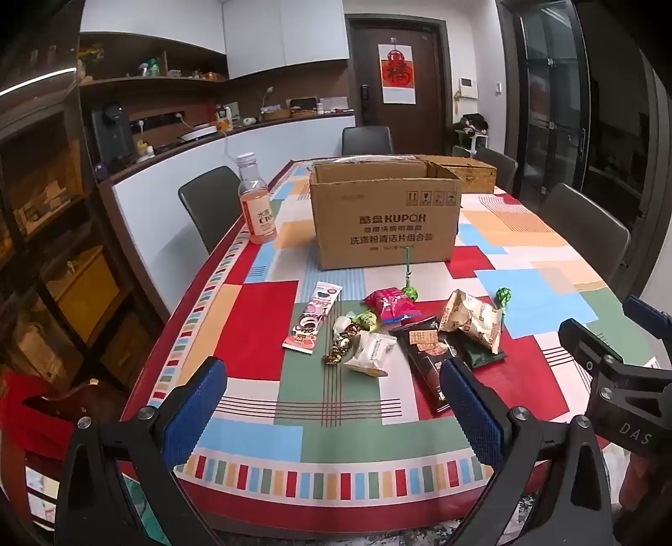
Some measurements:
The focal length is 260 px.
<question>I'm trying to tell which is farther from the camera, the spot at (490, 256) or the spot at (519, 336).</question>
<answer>spot at (490, 256)</answer>
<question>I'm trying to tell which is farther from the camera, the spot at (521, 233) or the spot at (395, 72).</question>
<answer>spot at (395, 72)</answer>
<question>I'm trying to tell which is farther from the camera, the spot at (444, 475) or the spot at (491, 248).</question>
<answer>spot at (491, 248)</answer>
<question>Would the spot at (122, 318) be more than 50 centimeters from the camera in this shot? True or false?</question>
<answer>true</answer>
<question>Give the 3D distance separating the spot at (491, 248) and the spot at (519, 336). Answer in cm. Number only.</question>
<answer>23.7</answer>
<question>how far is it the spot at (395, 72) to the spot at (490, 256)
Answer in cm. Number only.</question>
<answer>249.6</answer>
